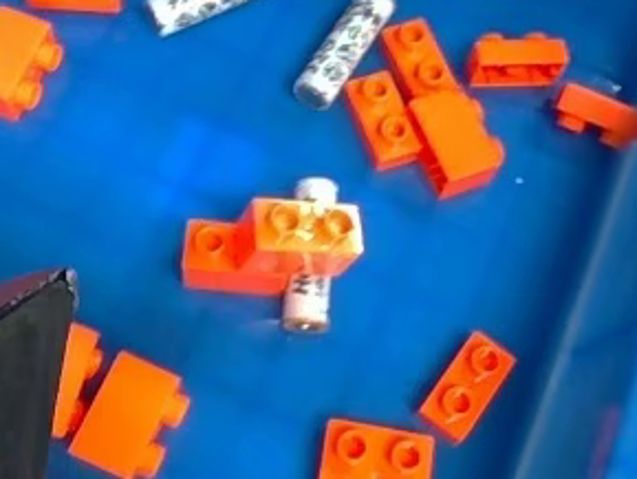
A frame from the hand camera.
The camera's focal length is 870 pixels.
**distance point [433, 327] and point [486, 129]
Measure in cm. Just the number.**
7.1

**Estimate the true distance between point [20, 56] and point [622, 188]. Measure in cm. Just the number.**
19.3

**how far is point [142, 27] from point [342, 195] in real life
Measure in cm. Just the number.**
8.9

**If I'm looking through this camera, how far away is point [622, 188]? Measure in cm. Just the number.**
28.0

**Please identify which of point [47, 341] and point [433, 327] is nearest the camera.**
point [47, 341]

